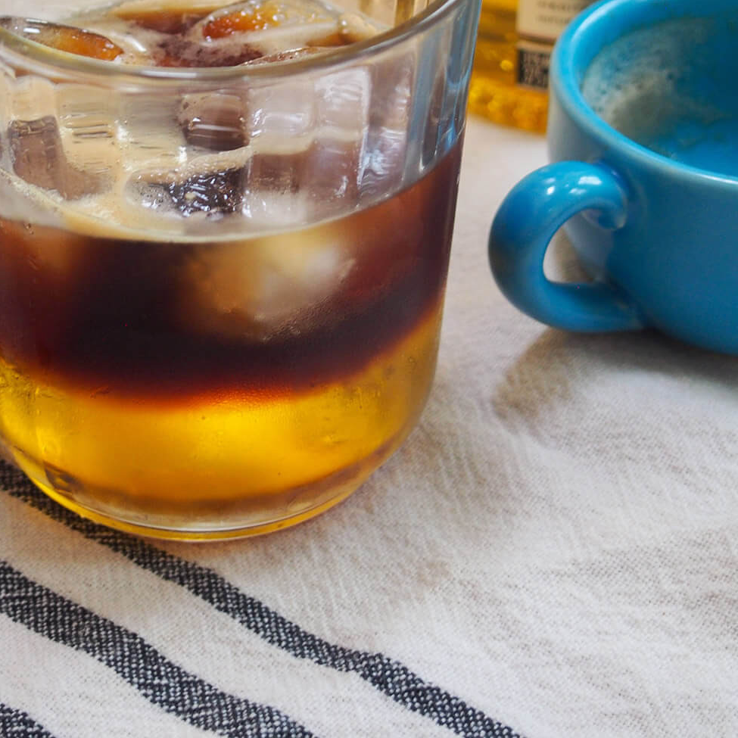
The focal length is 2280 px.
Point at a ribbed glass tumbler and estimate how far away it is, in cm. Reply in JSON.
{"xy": [197, 140], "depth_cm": 31.9}
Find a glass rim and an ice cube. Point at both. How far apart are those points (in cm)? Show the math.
Glass rim: at (190, 76), depth ~ 30.2 cm
Ice cube: at (265, 284), depth ~ 32.4 cm
Offset across the image ~ 3.1 cm
Depth offset = 32.4 - 30.2 = 2.2 cm
Total distance = sqrt(offset across the image**2 + depth offset**2) = sqrt(3.1**2 + 2.2**2) = 3.8 cm
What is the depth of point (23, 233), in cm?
32.8
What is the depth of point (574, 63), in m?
0.41
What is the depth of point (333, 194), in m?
0.33
